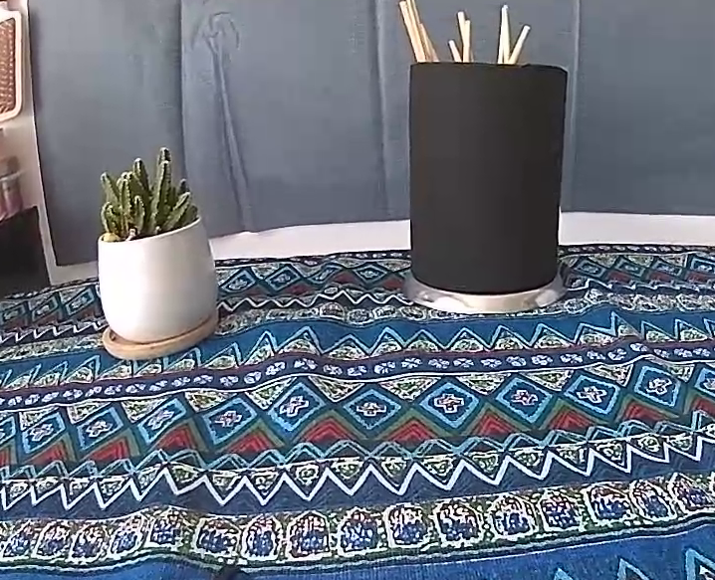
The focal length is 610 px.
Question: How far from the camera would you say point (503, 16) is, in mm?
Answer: 521 millimeters

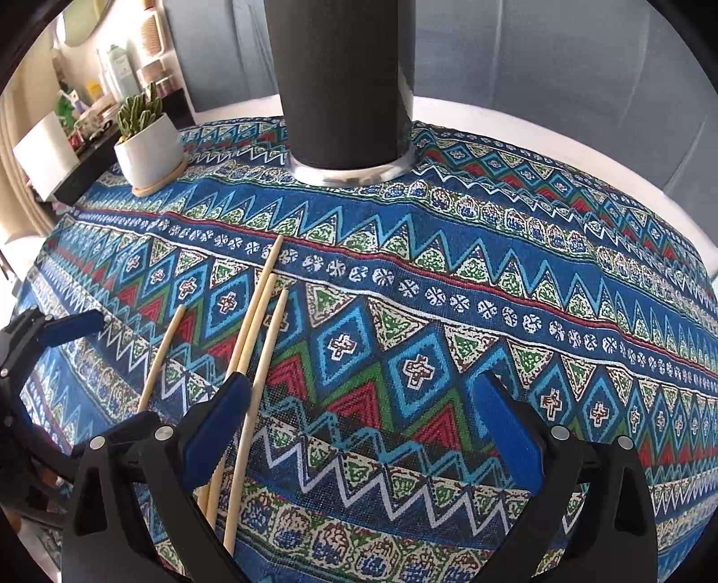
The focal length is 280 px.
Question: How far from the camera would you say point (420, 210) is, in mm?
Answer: 174 millimeters

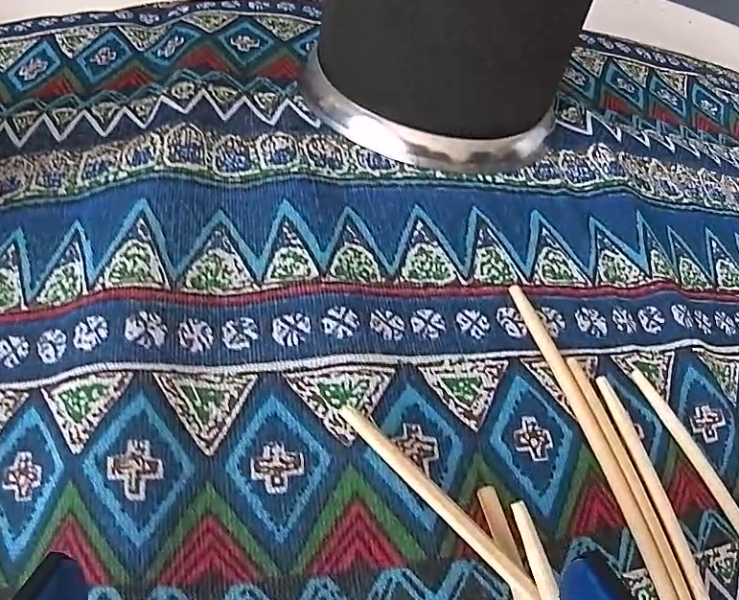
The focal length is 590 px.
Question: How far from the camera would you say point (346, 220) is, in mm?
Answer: 204 millimeters

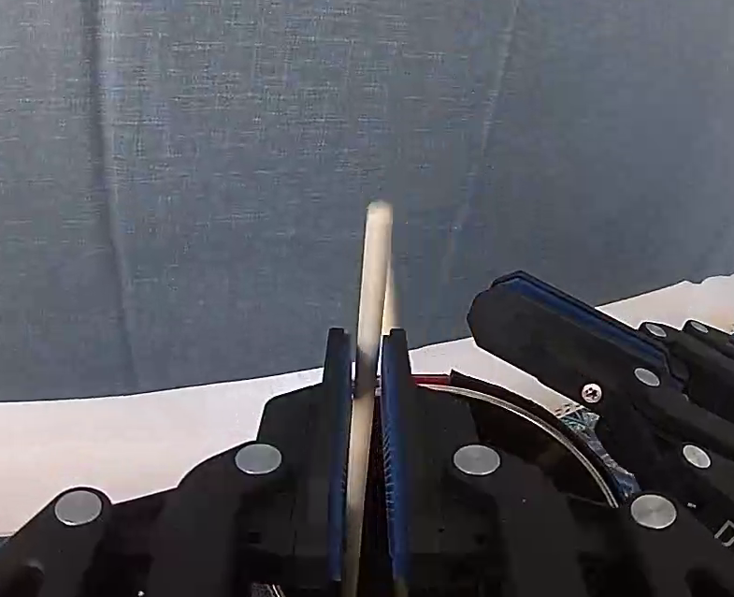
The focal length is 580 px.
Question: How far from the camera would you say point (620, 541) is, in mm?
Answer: 69 millimeters

